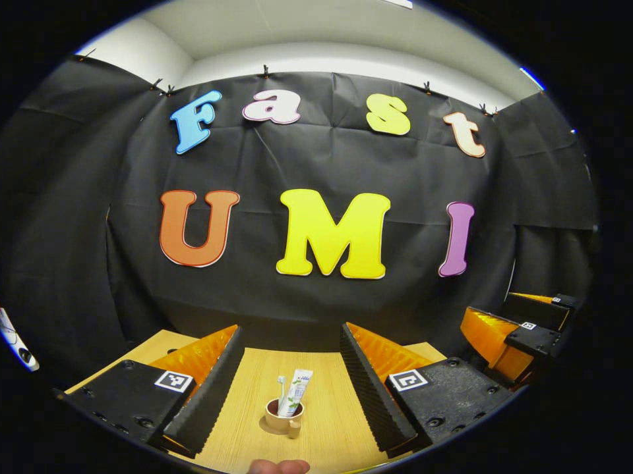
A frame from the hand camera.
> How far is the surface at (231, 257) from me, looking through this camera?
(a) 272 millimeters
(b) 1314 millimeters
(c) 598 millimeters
c
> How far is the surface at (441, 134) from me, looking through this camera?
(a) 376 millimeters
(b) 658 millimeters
b
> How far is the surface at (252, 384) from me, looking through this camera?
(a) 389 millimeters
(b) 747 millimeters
a
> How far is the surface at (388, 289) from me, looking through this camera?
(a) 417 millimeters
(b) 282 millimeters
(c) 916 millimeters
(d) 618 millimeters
d
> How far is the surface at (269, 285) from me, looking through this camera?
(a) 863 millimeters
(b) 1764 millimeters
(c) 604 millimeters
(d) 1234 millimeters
c
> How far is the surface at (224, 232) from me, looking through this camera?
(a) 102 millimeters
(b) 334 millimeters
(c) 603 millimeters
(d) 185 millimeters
c
